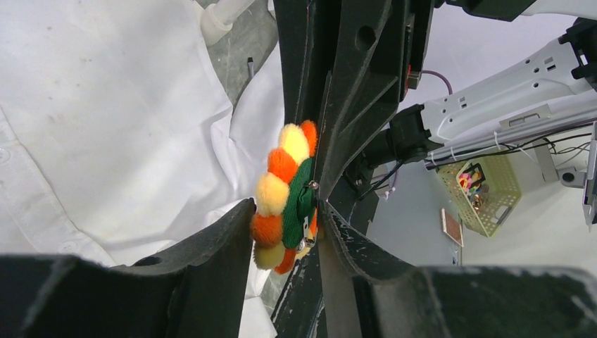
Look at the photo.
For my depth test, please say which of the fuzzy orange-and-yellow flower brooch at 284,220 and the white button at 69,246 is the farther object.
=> the white button
